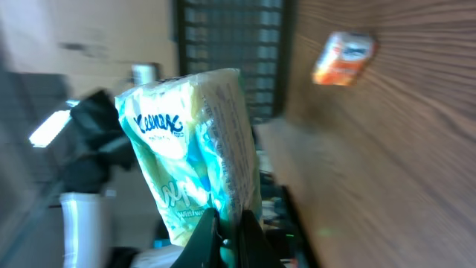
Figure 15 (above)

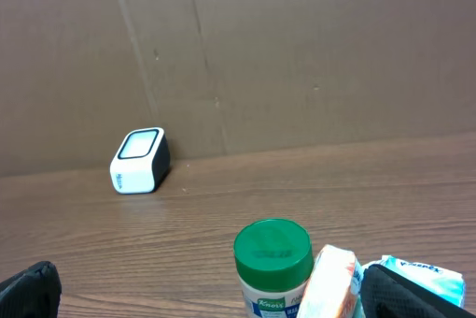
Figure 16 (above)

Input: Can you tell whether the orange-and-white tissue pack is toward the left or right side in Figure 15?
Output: right
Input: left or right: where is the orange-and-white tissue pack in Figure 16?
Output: right
